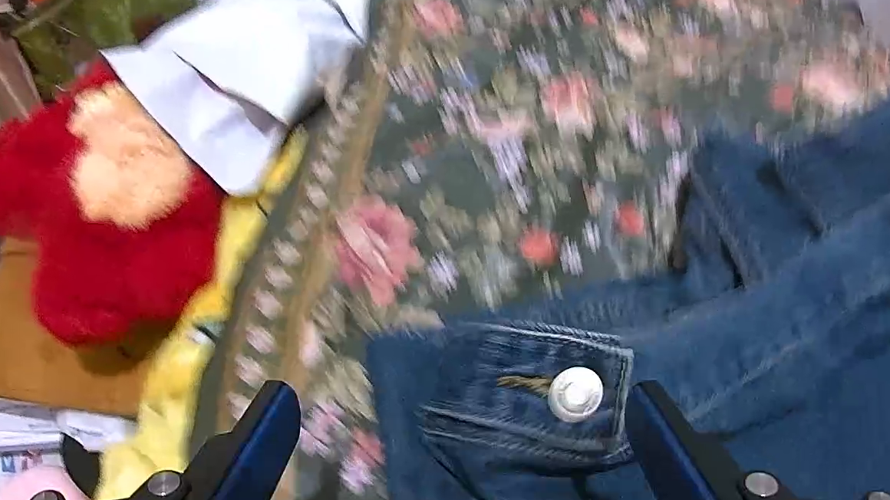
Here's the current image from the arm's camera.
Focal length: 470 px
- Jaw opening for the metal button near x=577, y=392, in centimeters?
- 2.0 centimeters
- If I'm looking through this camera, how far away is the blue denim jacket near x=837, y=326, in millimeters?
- 186 millimeters
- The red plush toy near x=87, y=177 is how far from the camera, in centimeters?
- 27.2 centimeters
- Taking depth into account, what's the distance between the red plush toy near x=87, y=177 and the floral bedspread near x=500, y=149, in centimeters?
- 31.0 centimeters
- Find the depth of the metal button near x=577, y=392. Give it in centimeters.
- 16.0 centimeters
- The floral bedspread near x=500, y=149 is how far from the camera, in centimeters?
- 28.2 centimeters
